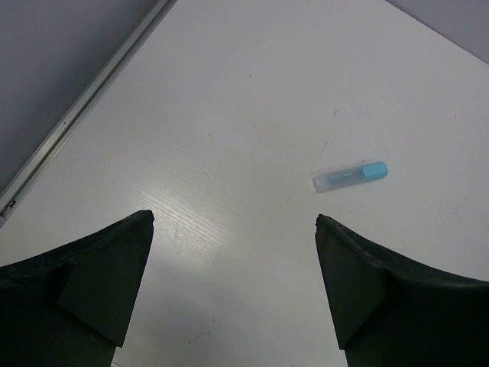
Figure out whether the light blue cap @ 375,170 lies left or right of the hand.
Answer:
right
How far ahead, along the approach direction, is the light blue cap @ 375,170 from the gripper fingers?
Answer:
0.212 meters
